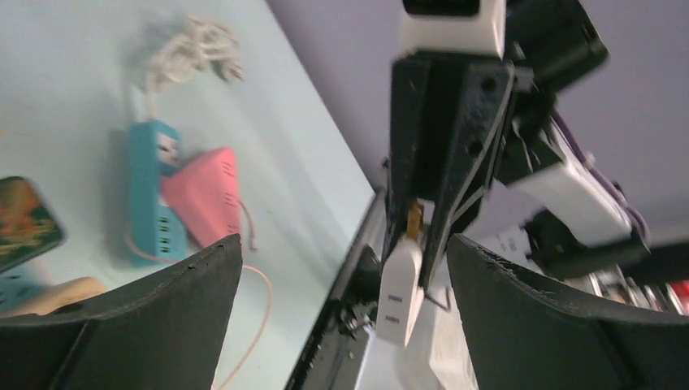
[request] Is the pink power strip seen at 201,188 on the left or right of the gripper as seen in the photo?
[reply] Left.
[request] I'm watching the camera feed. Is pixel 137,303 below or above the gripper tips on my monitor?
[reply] Below.
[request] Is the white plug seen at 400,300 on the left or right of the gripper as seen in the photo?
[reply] Right.
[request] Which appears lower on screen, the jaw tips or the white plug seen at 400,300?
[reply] The white plug seen at 400,300.
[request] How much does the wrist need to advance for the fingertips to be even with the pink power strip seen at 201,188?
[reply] 17.8 cm.
